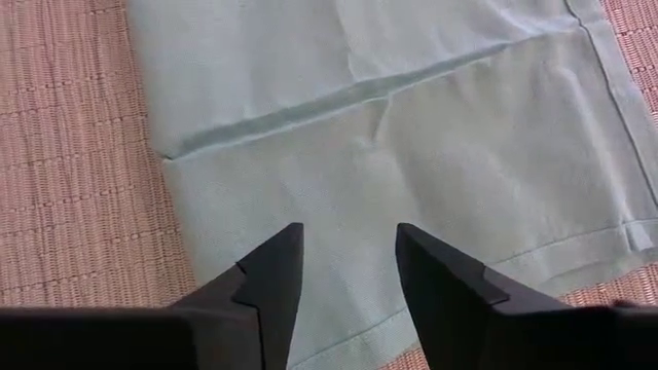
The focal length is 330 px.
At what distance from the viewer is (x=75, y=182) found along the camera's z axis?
154 mm

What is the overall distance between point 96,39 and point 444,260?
0.188m

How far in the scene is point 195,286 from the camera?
151 mm

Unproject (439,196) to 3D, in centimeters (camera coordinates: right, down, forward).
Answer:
(5.2, 0.5, 15.8)

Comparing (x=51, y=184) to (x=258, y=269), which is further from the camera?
(x=51, y=184)

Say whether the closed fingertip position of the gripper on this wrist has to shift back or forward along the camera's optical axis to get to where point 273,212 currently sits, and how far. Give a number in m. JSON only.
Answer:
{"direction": "forward", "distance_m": 0.046}

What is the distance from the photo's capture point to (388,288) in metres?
0.154

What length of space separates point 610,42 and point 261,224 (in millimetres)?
201

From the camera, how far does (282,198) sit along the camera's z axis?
0.156 metres

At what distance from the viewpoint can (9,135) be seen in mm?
155

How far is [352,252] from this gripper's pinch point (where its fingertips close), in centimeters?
4.6

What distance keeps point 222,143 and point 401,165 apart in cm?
8.6

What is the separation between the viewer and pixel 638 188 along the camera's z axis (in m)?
0.162

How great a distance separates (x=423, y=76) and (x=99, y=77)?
159mm

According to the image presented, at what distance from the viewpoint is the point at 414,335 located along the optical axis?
0.152 meters

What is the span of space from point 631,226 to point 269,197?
17.5cm

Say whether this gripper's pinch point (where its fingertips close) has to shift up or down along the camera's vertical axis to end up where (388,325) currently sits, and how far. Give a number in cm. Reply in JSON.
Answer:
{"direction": "down", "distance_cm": 4.5}

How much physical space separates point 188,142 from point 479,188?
140mm

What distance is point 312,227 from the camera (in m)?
0.155

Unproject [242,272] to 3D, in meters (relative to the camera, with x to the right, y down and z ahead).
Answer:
(-0.019, 0.018, 0.071)

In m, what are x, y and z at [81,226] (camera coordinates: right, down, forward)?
(-0.114, 0.018, 0.152)

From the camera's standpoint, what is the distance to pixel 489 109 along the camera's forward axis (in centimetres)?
16.6

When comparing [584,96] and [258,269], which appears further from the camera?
[584,96]

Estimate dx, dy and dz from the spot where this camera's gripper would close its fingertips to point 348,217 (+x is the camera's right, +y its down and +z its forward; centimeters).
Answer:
(-0.2, -0.4, 4.6)

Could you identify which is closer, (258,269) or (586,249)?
(258,269)
